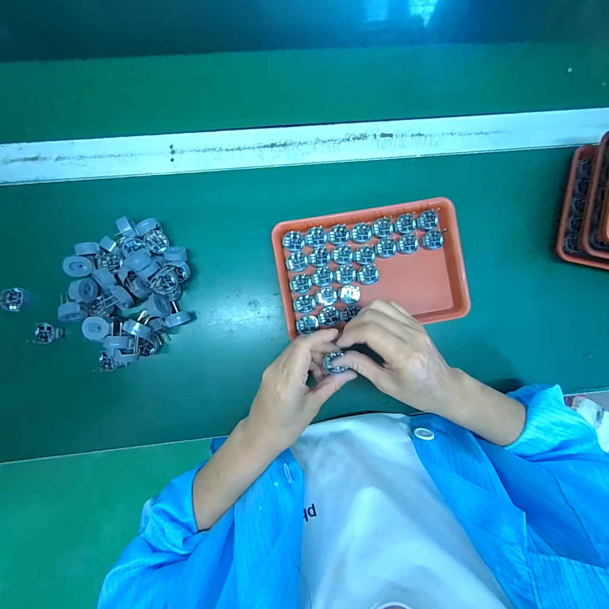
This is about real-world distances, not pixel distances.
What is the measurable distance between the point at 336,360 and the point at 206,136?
329 mm

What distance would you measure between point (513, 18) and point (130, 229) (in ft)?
3.81

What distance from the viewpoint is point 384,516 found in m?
0.23

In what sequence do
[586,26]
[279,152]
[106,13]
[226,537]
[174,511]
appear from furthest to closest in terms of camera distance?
1. [586,26]
2. [106,13]
3. [279,152]
4. [174,511]
5. [226,537]

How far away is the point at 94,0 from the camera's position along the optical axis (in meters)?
0.57

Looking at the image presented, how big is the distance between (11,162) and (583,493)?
2.264ft

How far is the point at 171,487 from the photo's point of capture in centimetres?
31.2

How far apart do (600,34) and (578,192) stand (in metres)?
0.64

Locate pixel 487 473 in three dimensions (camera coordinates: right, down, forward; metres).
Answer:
(0.167, 0.154, 0.252)

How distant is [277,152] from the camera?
0.36 metres

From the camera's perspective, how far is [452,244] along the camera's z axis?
1.198 ft

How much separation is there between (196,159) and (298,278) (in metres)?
0.20

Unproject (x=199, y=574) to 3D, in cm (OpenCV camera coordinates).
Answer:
(-8.9, 23.0, 23.5)

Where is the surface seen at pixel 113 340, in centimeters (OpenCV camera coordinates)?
(-21.2, 4.0, 30.6)

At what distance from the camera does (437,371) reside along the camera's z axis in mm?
264

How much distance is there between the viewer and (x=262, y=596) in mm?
182

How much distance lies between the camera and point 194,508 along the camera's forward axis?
0.977 feet

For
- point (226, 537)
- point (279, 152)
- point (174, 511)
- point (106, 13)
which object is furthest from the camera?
point (106, 13)

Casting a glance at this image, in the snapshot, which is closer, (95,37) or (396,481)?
(396,481)

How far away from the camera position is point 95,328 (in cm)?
30.3

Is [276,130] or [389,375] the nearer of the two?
[389,375]

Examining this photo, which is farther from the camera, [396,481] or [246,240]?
[246,240]

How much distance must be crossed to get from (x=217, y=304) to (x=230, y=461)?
184mm
